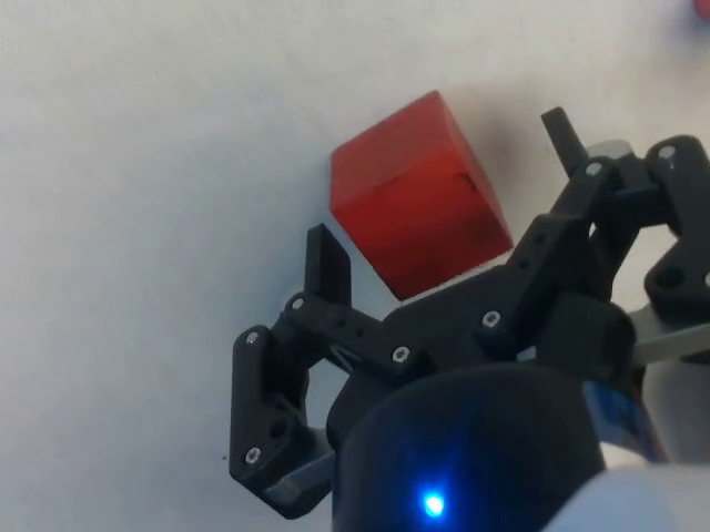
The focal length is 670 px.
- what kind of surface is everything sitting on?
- a plain whitish flat surface
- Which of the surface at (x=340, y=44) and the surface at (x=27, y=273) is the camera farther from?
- the surface at (x=27, y=273)
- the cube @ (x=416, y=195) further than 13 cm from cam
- yes
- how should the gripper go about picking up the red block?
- line the fingers up with two opposite flat sides and then close them gently.
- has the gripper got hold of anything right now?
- no, its fingers are open and it doesn't seem to be gripping anything.
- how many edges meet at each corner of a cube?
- three edges meet at every corner of a cube.
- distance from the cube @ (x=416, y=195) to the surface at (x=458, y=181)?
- 1.5 cm
